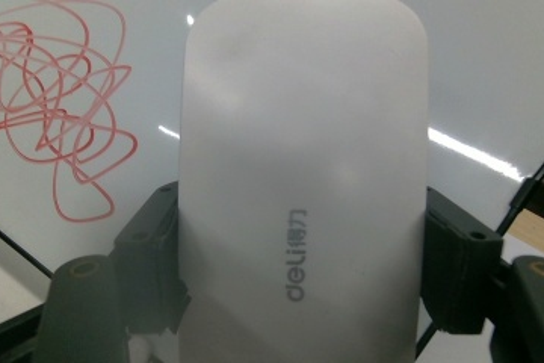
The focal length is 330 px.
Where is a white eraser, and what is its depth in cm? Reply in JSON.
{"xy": [302, 189], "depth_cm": 7.7}
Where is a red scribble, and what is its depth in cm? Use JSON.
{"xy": [40, 114], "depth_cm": 16.4}
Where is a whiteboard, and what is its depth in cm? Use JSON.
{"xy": [32, 46], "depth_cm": 16.6}
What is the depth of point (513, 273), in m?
0.06
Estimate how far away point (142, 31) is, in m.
0.15
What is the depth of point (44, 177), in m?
0.16
